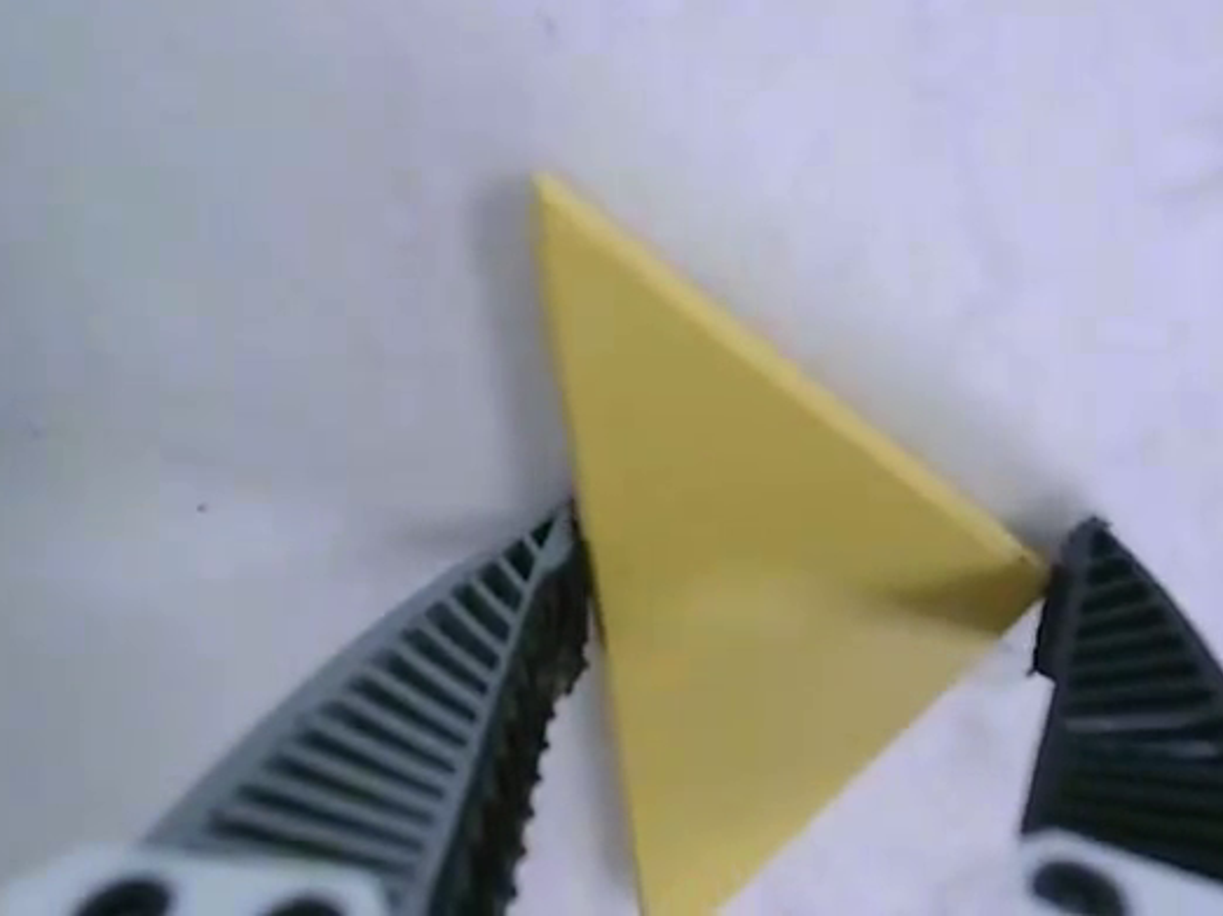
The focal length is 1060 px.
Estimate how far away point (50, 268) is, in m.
0.110
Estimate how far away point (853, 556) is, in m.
0.114
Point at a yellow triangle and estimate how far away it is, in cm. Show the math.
Pixel: (800, 586)
Edges: (590, 551), (953, 493)
Span in pixels = sqrt((953 - 590)^2 + (551 - 493)^2) = 368 px
Real span ≈ 3.9 cm
Distance from the camera = focal length * real span / span in pixels = 1060 * 3.9 / 368 = 11.2 cm
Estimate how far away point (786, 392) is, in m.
0.108
